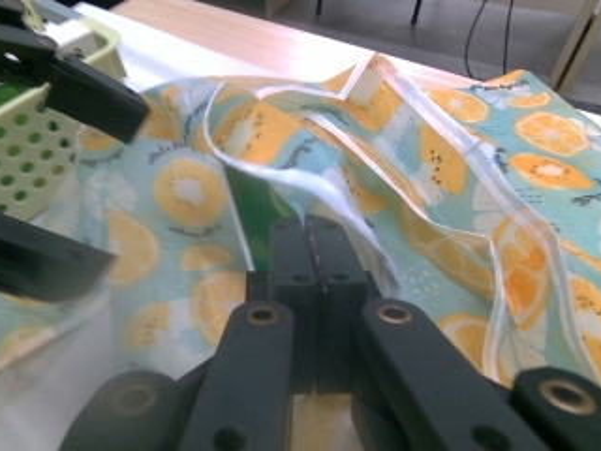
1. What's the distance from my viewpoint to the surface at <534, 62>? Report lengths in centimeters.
Roughly 144.3 centimeters from the viewpoint.
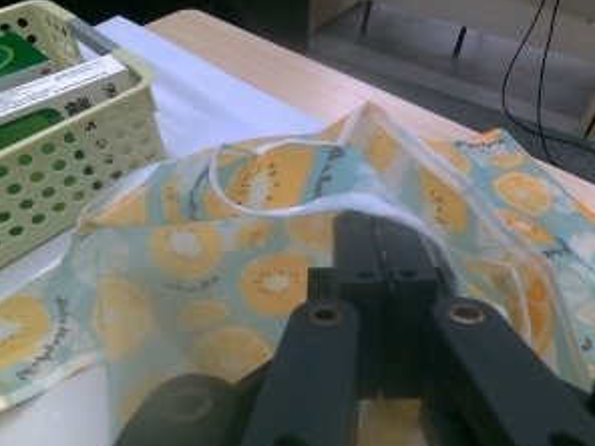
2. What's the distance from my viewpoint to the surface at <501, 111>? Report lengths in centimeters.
Roughly 144.1 centimeters from the viewpoint.
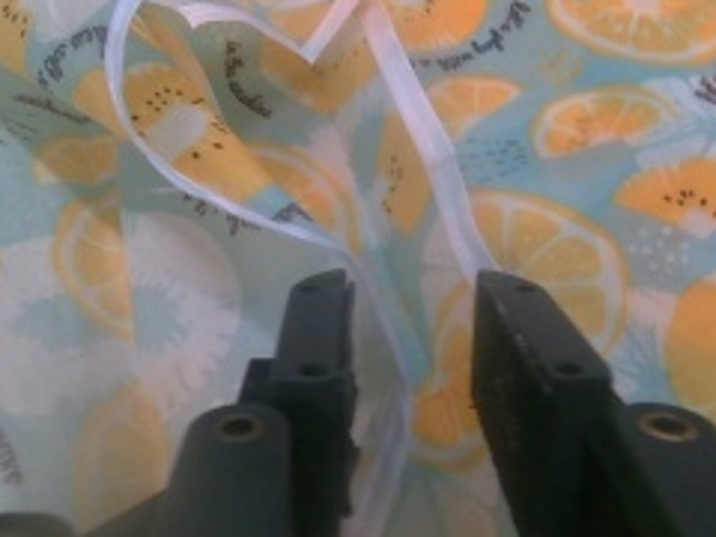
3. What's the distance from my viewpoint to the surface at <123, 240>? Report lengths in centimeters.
Roughly 14.6 centimeters from the viewpoint.
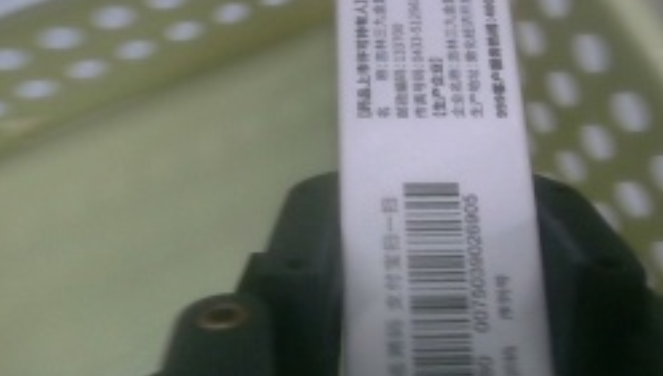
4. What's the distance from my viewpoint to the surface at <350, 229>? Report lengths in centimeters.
Roughly 8.6 centimeters from the viewpoint.
